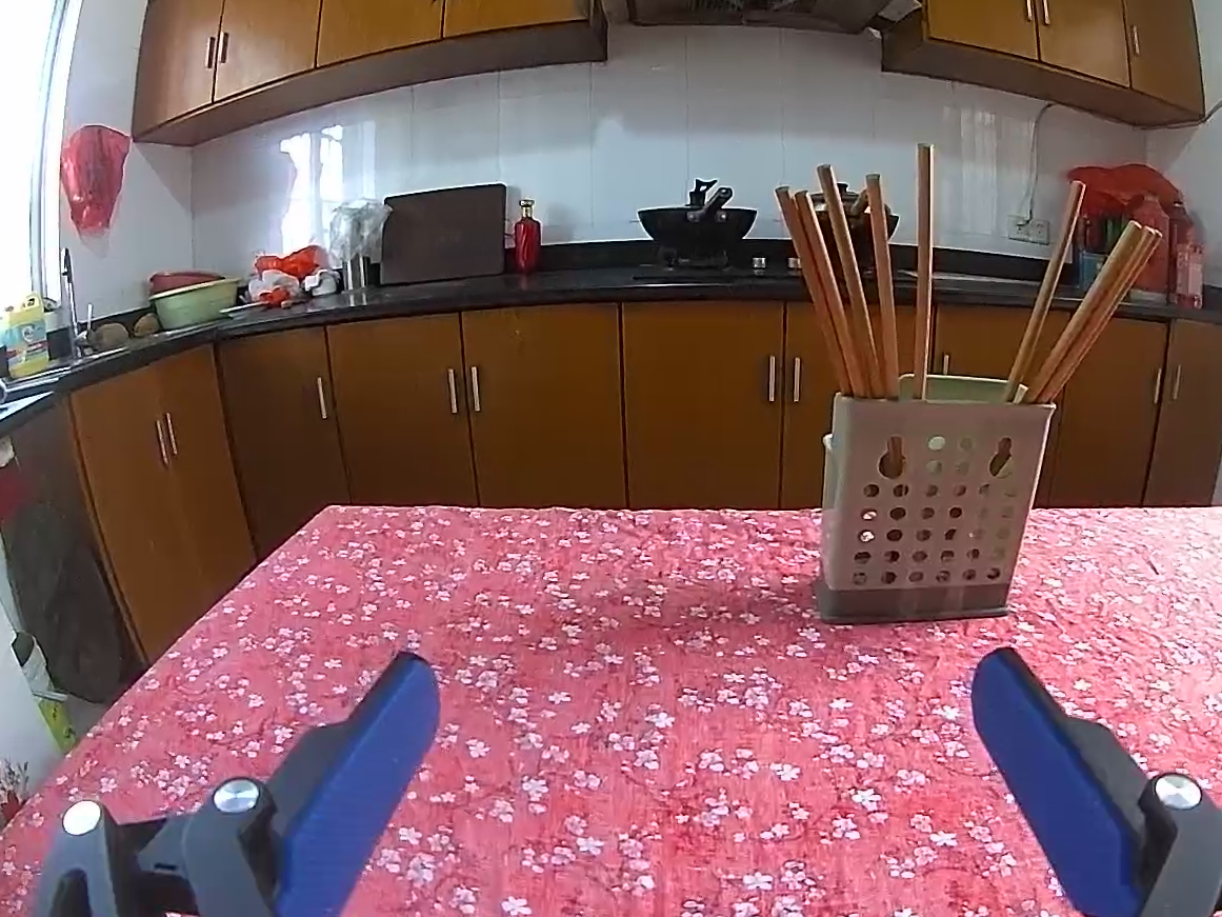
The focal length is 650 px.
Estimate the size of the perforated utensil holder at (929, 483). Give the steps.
Real span ≈ 15.7 cm
Opposite edges: (928, 619), (942, 375)
Span in the image = √((942 - 928)² + (619 - 375)²) = 244 px
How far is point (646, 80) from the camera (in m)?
1.753
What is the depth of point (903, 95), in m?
1.803
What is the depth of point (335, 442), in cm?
149.2
